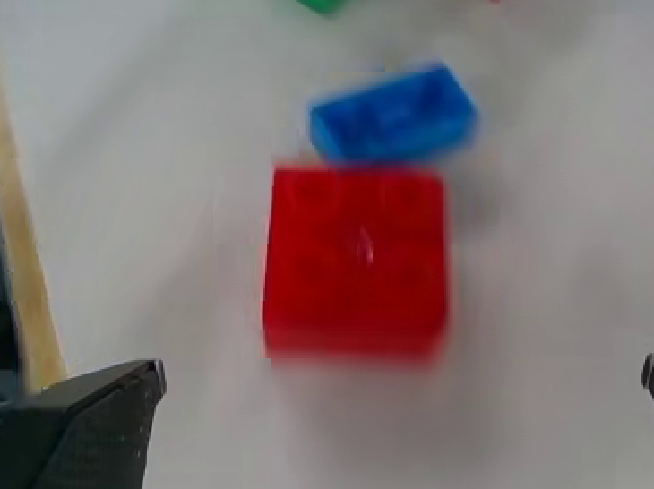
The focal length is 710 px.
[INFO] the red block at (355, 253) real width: 3.3 cm
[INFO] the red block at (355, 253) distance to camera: 13.2 cm
